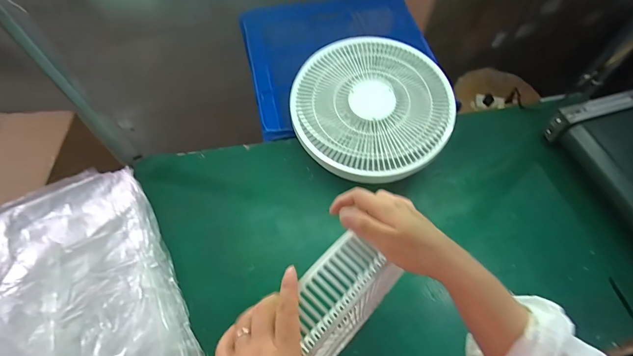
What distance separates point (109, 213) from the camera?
734 mm

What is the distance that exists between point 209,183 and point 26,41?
0.41 m

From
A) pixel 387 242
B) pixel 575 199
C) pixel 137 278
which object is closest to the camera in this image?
pixel 387 242

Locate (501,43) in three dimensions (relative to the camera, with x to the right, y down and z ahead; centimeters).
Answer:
(90.8, -66.0, 164.2)

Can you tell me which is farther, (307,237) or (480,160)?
(480,160)

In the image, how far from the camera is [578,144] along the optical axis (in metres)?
0.77

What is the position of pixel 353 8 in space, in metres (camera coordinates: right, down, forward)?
(0.123, -0.562, 1.108)

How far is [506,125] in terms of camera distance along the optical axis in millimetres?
816

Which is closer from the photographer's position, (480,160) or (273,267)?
(273,267)

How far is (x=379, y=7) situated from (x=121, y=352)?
1.15 m

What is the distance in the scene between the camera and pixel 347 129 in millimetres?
717

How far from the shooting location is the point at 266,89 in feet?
3.05

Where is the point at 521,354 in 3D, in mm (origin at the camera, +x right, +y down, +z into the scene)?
(190, 163, 310)

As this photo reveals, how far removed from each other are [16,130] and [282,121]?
1.19m

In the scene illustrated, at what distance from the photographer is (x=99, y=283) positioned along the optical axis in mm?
660

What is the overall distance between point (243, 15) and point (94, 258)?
822 millimetres

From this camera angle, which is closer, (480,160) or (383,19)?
(480,160)

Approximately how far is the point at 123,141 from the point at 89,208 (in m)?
0.17

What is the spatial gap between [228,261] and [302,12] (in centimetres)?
83.9

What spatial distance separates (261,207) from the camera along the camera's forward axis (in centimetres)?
75.9

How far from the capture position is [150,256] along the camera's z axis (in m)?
0.68

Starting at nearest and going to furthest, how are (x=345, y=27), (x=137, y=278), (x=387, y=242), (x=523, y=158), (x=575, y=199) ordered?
(x=387, y=242) < (x=137, y=278) < (x=575, y=199) < (x=523, y=158) < (x=345, y=27)

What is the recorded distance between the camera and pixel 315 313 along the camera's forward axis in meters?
0.59
